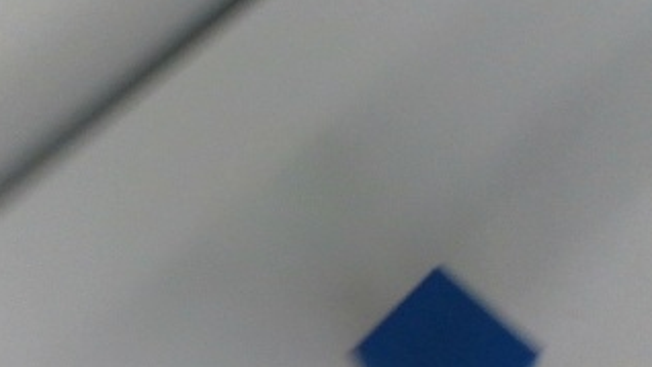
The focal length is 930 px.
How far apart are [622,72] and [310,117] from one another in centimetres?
18.1

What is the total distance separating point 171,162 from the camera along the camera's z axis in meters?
0.562

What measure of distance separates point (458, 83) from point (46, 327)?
277 mm

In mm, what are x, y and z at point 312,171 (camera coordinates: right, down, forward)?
(-8, -7, 548)

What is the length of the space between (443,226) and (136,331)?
18.3 centimetres

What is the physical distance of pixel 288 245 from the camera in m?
0.530

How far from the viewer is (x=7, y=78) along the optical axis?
544 mm

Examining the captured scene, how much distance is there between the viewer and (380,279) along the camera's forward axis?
511mm

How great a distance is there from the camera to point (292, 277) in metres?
0.520

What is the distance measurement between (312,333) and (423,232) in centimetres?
8.4

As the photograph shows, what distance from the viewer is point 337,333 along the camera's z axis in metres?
0.501

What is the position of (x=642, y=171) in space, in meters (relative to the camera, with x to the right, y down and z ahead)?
(0.171, -0.006, 0.511)

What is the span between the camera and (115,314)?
0.522m

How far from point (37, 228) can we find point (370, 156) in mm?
202

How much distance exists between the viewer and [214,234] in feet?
1.770

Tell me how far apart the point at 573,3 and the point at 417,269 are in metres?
0.190

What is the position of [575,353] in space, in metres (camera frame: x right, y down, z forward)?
(0.128, 0.088, 0.482)

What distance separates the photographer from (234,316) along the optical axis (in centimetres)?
51.6
